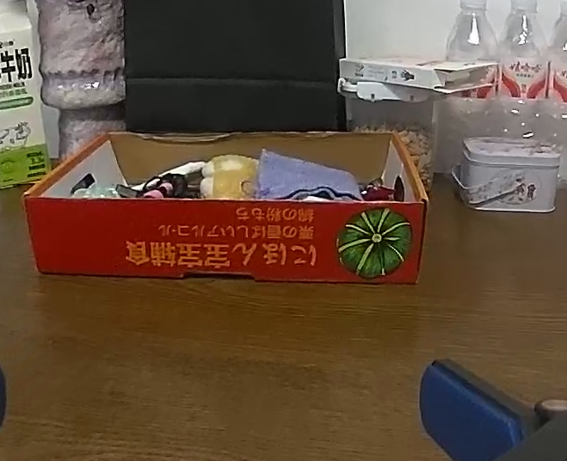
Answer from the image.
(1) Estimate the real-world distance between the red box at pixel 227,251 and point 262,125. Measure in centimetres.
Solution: about 24.8 centimetres
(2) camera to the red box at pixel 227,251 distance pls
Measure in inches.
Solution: about 19.9 inches
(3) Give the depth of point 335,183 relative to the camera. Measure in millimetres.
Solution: about 596 millimetres
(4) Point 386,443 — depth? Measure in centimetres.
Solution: about 33.2 centimetres
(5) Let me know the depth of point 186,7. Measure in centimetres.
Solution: about 68.7 centimetres
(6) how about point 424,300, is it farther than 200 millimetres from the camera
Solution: yes
